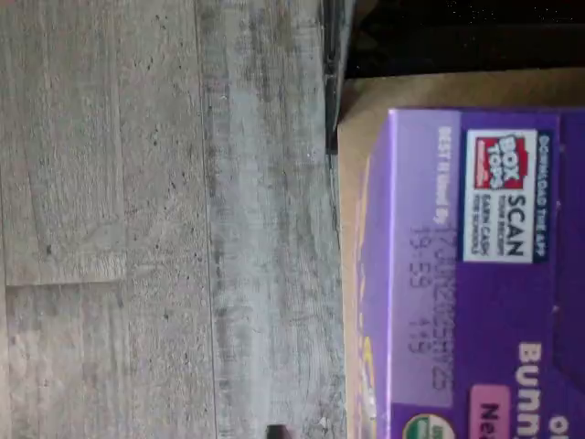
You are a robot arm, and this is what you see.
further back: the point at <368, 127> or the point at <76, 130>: The point at <76, 130>
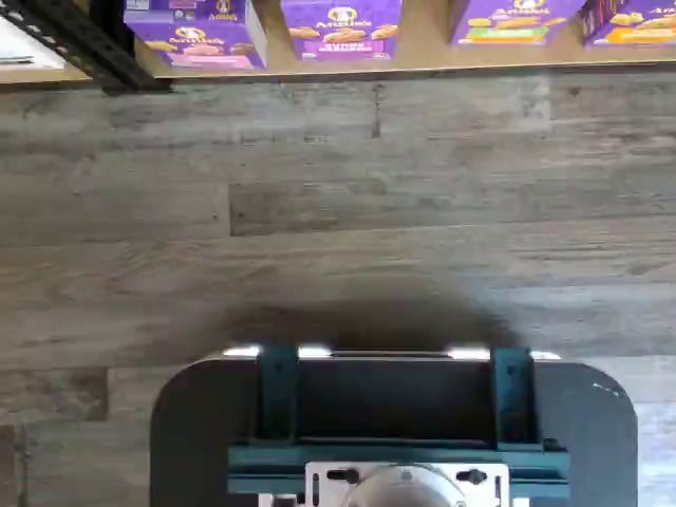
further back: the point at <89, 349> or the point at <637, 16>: The point at <89, 349>
